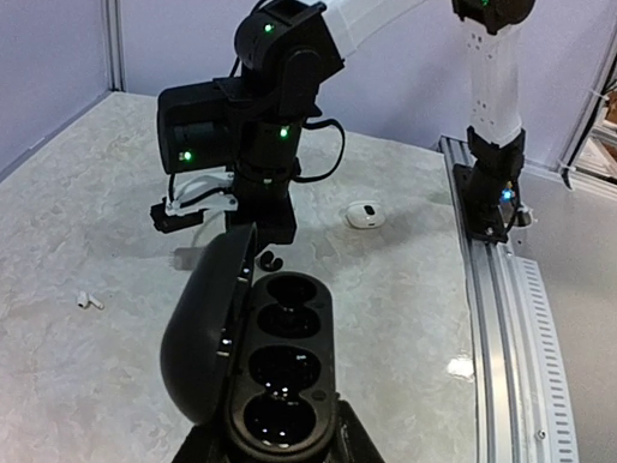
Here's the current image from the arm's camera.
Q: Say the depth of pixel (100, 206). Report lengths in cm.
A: 51.1 centimetres
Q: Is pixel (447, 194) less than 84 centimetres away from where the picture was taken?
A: Yep
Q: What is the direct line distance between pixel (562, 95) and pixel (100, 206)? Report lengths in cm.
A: 85.1 centimetres
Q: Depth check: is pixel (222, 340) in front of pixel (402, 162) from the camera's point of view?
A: Yep
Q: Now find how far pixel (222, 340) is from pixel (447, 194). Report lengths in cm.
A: 62.8 centimetres
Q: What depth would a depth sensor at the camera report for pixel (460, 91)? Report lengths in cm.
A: 74.1 centimetres
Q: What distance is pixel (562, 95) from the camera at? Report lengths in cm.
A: 68.3 centimetres
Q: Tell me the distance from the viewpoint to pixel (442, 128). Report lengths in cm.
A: 79.7 centimetres
